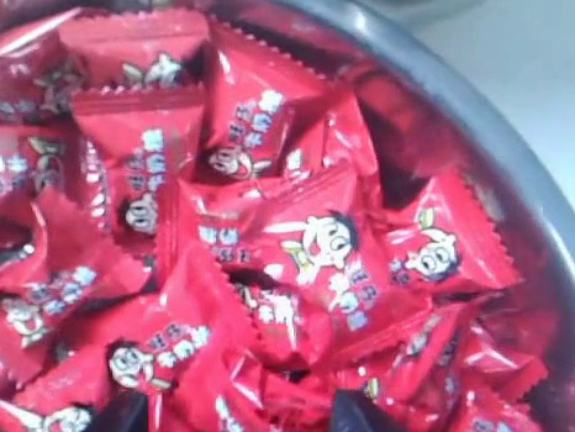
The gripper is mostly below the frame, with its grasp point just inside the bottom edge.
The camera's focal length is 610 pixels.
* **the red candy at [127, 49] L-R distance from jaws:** 2.4 cm to the left
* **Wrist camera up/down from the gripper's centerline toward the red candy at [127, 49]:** Up
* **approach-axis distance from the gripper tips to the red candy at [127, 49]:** 3.5 cm
